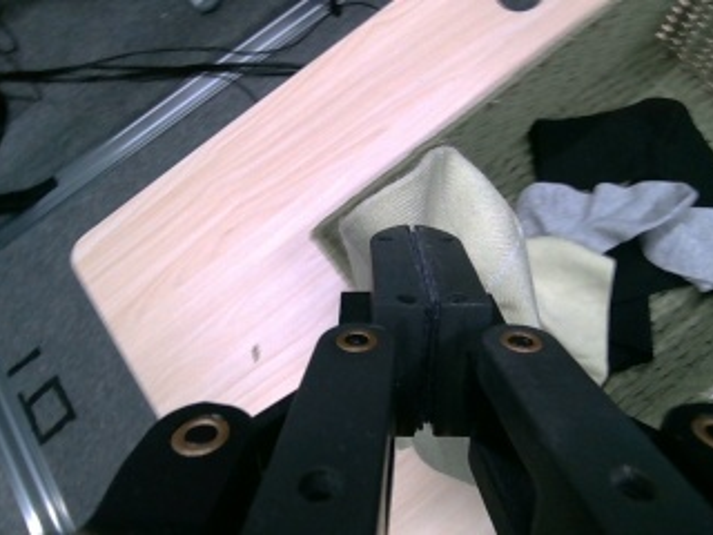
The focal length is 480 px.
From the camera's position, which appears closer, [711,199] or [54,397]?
[711,199]

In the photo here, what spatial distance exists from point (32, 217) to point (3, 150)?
9.39 inches

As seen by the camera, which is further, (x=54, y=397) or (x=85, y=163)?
(x=85, y=163)

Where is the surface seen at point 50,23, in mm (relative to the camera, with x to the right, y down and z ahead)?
(-892, -712, 1432)

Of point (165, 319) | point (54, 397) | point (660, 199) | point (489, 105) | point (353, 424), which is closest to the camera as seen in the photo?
point (353, 424)

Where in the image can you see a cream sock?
(486, 212)

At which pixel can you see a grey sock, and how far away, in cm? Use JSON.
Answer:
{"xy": [665, 224], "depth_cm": 39.0}

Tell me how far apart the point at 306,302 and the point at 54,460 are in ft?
3.31

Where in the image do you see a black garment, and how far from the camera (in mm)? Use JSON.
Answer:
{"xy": [642, 139], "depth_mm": 428}

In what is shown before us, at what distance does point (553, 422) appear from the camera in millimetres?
59

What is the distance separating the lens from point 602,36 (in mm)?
387

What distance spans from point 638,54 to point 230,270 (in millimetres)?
455

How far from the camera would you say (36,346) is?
1200mm

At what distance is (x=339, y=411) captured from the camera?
62 millimetres

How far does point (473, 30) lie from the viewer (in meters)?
0.50

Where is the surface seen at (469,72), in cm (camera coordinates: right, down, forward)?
(11.6, -20.1, 49.2)

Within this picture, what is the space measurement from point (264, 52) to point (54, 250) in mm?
743

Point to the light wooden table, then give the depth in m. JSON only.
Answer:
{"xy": [241, 212], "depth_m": 0.499}

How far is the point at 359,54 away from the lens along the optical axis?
0.52 meters

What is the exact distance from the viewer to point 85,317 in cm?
119.4

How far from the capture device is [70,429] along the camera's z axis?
1137mm
